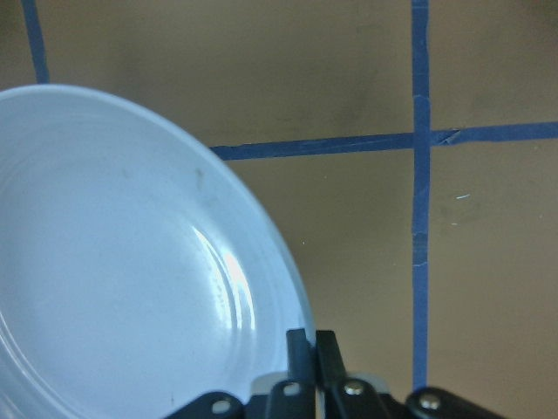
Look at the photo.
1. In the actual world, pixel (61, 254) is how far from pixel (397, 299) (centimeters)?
21.0 cm
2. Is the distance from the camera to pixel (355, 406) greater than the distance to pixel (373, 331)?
no
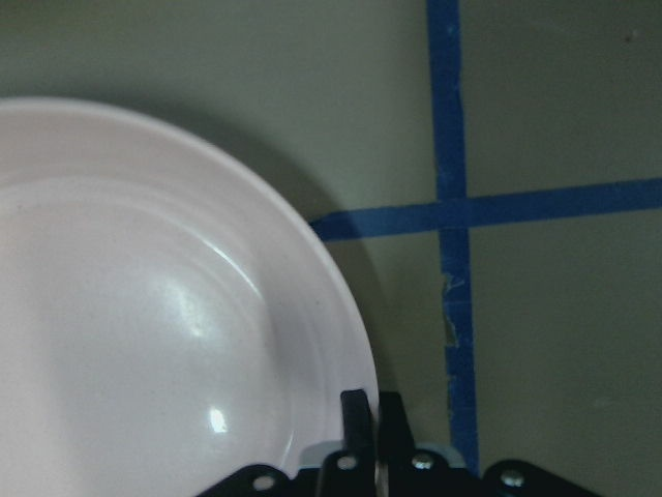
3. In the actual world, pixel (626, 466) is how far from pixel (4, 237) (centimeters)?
23.9 cm
